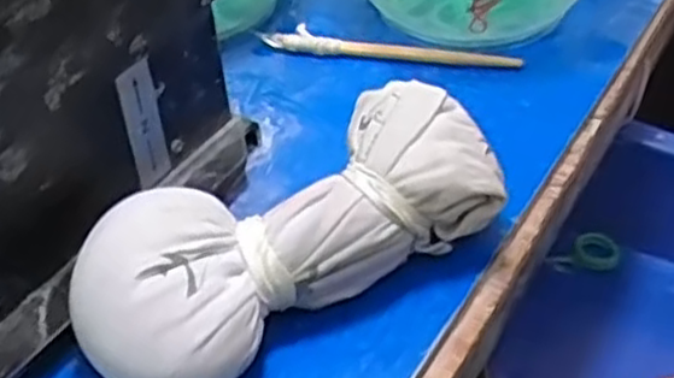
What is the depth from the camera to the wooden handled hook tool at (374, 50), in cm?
38.0
